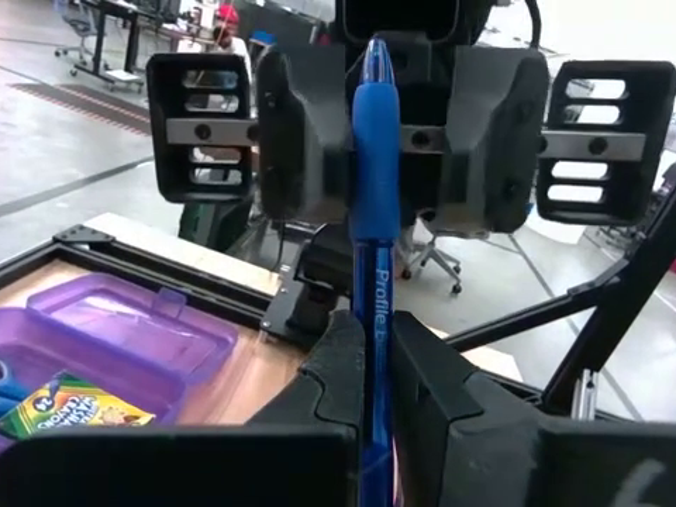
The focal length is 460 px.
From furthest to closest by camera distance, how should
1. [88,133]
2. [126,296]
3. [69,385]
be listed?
1. [88,133]
2. [126,296]
3. [69,385]

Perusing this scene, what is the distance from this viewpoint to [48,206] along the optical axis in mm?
2536

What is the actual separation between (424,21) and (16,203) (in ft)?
9.515

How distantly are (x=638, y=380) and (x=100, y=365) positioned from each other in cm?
331.4

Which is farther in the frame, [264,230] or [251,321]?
[264,230]

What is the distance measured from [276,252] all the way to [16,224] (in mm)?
1343

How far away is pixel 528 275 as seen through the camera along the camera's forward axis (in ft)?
12.936

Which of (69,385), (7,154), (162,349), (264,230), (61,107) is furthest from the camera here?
(61,107)

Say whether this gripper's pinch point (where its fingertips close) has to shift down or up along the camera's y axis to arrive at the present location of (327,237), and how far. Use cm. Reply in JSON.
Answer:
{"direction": "up", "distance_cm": 4.1}

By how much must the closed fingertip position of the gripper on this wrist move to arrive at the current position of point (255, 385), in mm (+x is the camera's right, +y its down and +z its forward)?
(-107, 135, 426)

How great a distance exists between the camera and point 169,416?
1.405ft

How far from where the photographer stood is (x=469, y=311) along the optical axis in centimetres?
292.2

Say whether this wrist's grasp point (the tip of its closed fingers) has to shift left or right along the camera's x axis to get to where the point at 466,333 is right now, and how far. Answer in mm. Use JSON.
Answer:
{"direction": "right", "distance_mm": 166}

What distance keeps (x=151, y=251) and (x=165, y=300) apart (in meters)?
0.146

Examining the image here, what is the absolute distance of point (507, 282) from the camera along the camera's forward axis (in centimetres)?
362.7

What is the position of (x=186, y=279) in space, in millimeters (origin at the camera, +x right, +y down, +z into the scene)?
(-224, 39, 675)

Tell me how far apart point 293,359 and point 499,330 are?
27.2cm

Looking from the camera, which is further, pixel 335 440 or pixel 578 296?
pixel 578 296

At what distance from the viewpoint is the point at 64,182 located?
286.8 cm

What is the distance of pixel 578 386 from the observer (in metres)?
0.600

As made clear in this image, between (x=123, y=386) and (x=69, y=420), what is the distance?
0.065 metres

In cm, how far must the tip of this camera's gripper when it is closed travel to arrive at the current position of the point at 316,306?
51.3

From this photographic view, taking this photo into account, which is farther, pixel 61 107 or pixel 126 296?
pixel 61 107

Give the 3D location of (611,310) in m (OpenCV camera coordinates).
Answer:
(0.341, 0.071, 0.563)

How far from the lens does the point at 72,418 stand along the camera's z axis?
38.5cm

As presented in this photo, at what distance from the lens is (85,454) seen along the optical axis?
0.109ft

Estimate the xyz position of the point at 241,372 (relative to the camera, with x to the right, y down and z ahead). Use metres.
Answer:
(-0.116, 0.143, 0.548)
